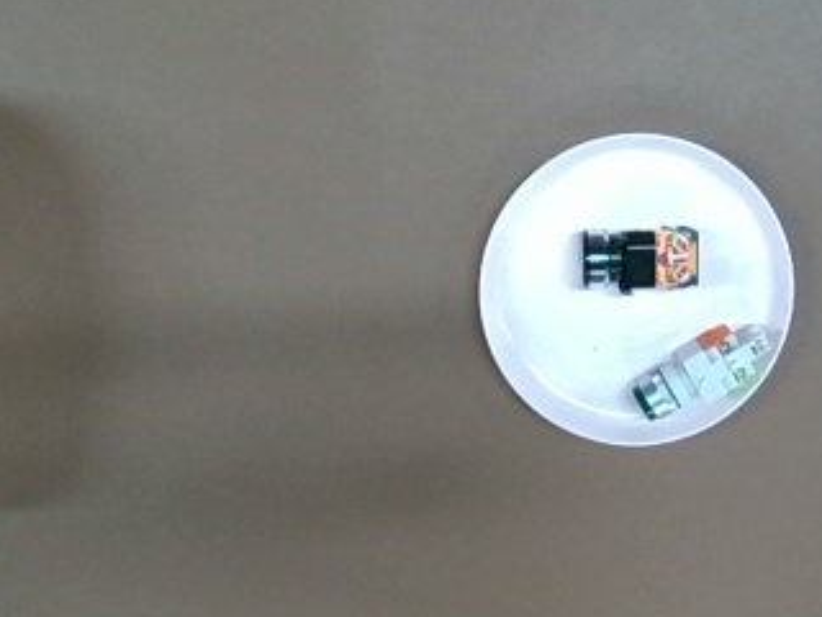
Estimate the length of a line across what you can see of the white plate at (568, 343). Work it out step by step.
Actual span ~ 18.4 cm
Edge pixels: (637, 134), (637, 446)
Span in pixels = 446 - 134 = 312 px
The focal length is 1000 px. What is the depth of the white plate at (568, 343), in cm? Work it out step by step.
Distance = focal length * actual span / span in pixels = 1000 * 18.4 / 312 = 59.0 cm
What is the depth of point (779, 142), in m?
0.582
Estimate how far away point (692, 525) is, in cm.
62.8
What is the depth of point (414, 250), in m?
0.602
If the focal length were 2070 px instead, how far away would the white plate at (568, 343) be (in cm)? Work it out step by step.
Distance = focal length * actual span / span in pixels = 2070 * 18.4 / 312 = 122.1 cm
